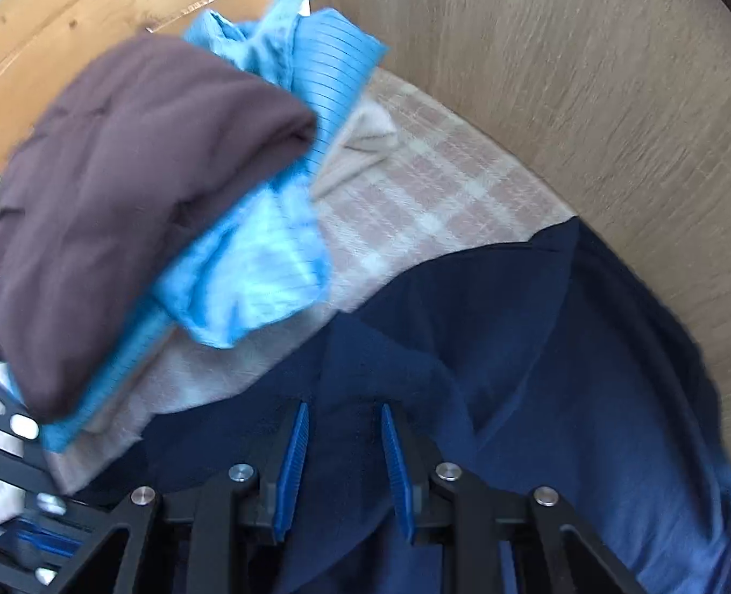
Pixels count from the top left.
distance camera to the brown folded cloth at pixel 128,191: 92mm
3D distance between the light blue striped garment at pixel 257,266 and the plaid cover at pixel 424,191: 109mm
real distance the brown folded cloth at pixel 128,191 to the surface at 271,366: 100mm
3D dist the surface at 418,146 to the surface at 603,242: 131mm
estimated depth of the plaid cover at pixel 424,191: 185mm
